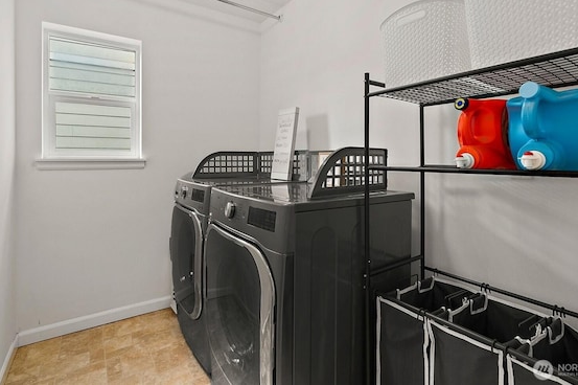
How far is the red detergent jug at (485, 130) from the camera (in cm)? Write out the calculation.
Edge pixels: (485, 99), (485, 169)
True size ≈ 20.9 cm
Apparent size = 169 - 99 = 70 px
Focal length ≈ 320 px
Distance from the camera = focal length · true size / apparent size = 320 · 20.9 / 70 = 95.5 cm
